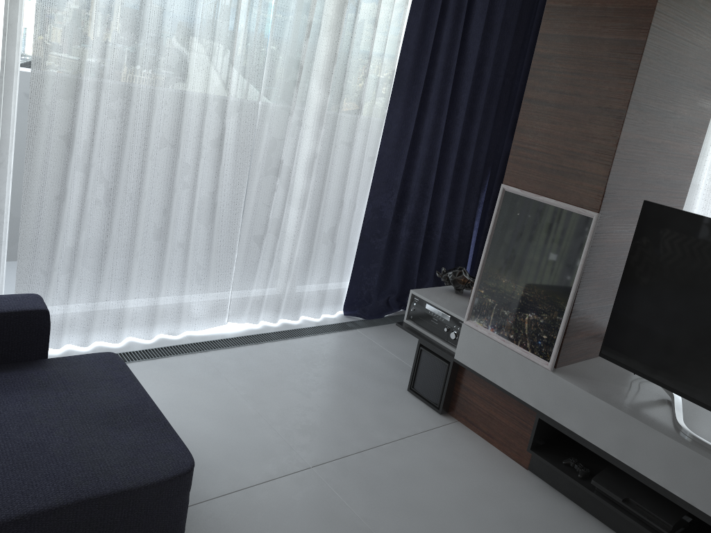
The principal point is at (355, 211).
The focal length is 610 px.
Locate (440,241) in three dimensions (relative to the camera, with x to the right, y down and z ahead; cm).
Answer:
(64, 23, 461)

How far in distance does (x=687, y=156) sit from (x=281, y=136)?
2045mm

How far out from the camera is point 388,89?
3823 mm

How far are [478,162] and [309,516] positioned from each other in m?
2.97

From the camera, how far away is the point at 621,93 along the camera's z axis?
96.2 inches

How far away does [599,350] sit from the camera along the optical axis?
2.87 meters

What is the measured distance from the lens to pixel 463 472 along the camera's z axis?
2653mm

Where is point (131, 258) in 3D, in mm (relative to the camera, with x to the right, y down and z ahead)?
(-1126, 235, 3084)

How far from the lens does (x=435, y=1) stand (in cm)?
382

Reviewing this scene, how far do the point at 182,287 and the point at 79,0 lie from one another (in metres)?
1.51

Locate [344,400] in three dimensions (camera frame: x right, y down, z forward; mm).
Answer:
(-57, 941, 3053)

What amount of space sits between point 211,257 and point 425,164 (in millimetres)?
1632

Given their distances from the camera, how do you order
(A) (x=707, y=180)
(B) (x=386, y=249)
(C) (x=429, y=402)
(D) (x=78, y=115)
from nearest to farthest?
1. (D) (x=78, y=115)
2. (C) (x=429, y=402)
3. (A) (x=707, y=180)
4. (B) (x=386, y=249)

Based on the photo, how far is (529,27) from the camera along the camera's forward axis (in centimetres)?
441

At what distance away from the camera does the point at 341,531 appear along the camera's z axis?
2171 millimetres

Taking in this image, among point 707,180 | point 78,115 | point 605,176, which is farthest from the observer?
point 707,180

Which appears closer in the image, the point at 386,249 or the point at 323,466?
the point at 323,466

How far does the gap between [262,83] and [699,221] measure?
217cm

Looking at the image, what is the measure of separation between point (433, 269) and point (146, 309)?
6.92 ft

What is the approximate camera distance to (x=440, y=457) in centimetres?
273

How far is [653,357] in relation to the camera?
2483 millimetres

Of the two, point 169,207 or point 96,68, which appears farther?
point 169,207

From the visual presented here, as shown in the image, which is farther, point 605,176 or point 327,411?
point 327,411
